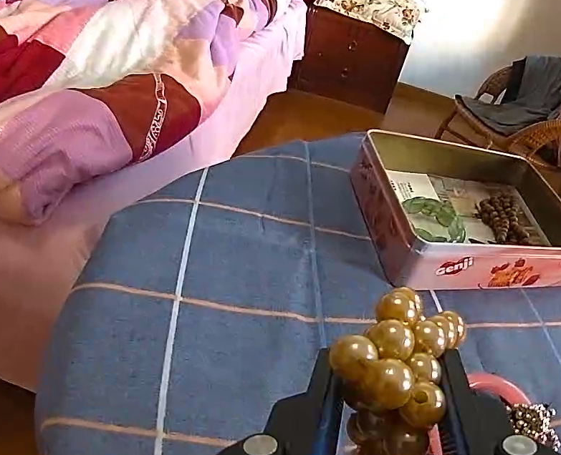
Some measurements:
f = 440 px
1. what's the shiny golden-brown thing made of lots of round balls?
a bunch of beads
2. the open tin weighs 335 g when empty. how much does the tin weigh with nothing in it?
the empty tin weighs 335 g.
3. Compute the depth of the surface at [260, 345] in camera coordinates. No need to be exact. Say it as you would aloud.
twenty-five centimetres
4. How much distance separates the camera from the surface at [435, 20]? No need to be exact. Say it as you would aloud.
two hundred twenty centimetres
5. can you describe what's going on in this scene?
a gripper is holding a clump of shiny brown beads over a table covered with a blue checked cloth. an open tin with more beaded items inside sits on the table, next to a pink round container. behind it there's a bed with colourful bedding, a dark wooden cabinet and a wicker chair.
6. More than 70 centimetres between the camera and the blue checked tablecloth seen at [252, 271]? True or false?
false
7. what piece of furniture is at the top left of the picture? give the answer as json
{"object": "bed"}
